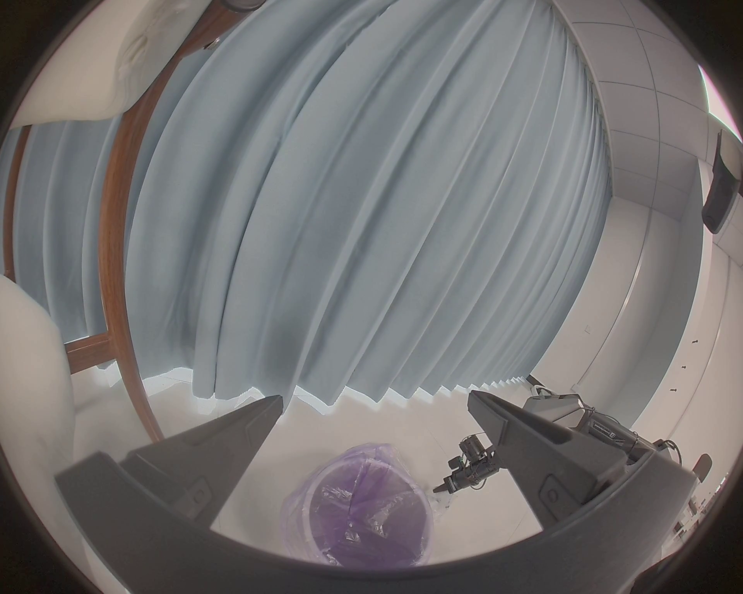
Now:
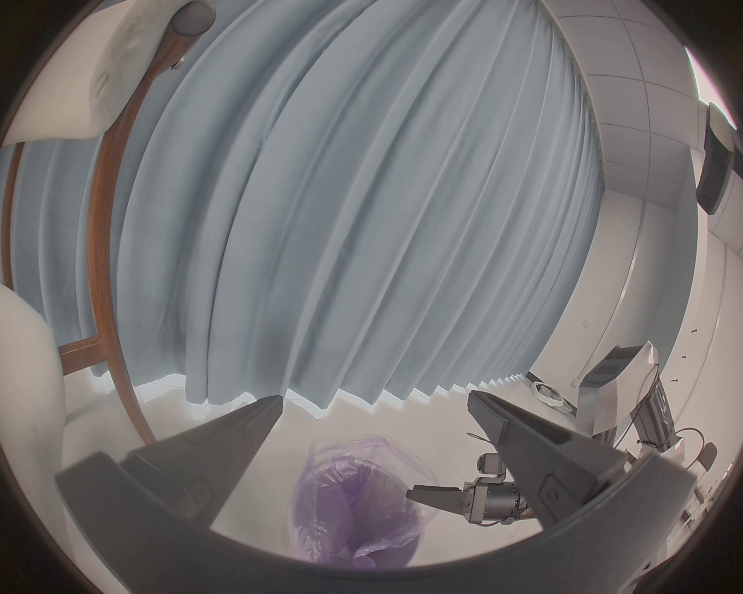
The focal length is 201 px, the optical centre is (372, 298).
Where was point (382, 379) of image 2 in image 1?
[389, 377]
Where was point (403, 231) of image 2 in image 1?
[418, 231]
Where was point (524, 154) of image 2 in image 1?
[537, 159]
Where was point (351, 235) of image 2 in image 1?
[366, 233]
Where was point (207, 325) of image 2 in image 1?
[219, 319]
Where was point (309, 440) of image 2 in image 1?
[315, 436]
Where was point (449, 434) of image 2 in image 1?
[452, 434]
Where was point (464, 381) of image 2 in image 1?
[467, 382]
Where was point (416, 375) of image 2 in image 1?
[421, 374]
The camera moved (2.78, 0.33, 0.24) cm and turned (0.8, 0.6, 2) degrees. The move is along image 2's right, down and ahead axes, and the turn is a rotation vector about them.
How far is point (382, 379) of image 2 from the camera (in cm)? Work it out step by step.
Match in image 1: (389, 377)
Lens distortion: small
Corrected for the turn = (389, 377) rotated by (-0.8, -0.6, -2) degrees = (390, 380)
Disparity in x = 390 − 382 = 8 px, too small to triangulate
Depth ≈ 73.3 cm
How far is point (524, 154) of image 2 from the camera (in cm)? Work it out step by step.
Match in image 1: (537, 159)
Lens distortion: too large to triangulate
Depth ≈ 57.9 cm
